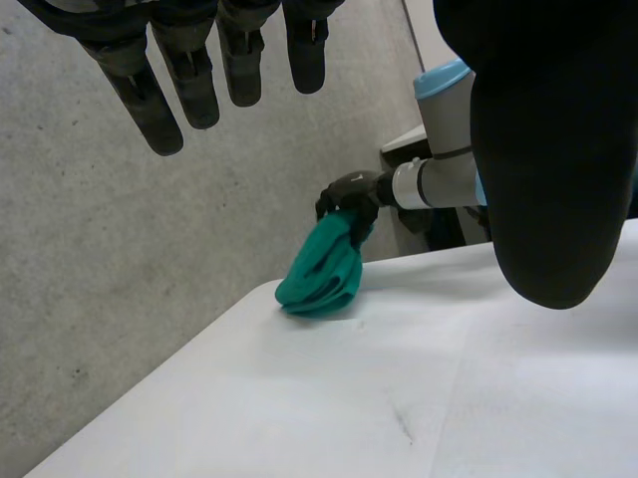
How distant is the surface at 91,175 from the towel at 321,272?
Answer: approx 17.0 inches
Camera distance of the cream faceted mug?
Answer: I can't see the cream faceted mug here.
What's the depth of the surface at 302,327 in this frame?
Answer: Looks like 24.6 inches.
